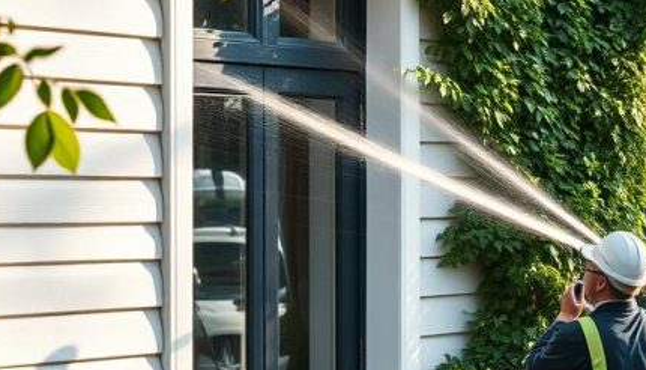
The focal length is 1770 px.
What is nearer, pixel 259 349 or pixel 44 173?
pixel 44 173

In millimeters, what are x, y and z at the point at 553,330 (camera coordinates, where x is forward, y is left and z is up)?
(7382, -969, -610)

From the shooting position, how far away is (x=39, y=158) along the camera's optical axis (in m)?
3.20

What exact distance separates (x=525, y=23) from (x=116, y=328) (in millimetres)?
3100

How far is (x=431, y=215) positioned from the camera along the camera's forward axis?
8919 mm

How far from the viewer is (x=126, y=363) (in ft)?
23.6

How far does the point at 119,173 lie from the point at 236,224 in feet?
3.66

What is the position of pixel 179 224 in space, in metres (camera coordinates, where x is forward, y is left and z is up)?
(7.39, 0.59, -0.17)

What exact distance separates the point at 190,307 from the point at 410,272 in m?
1.64

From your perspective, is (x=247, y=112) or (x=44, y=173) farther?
(x=247, y=112)

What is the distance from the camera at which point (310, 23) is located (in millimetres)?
8643

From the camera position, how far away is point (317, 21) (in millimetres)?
8688

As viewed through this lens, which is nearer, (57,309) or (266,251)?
(57,309)

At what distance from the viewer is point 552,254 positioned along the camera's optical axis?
9.12 meters

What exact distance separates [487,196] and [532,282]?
19.9 inches

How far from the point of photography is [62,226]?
274 inches

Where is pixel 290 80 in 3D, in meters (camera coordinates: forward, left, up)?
(8.38, 0.15, 0.49)

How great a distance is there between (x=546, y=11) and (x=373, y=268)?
5.82 ft

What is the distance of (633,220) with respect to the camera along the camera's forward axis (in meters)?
9.69

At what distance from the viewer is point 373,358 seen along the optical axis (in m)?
8.77

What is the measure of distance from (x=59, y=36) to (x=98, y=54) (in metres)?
0.19
